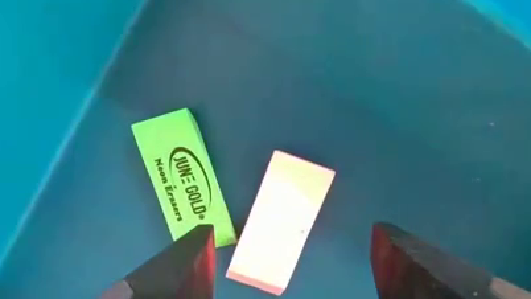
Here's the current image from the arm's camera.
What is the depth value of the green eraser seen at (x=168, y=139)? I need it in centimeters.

13.7

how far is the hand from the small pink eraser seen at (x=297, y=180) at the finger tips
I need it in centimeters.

3.4

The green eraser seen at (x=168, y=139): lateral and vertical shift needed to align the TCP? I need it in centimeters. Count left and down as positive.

[+3.9, -1.6]

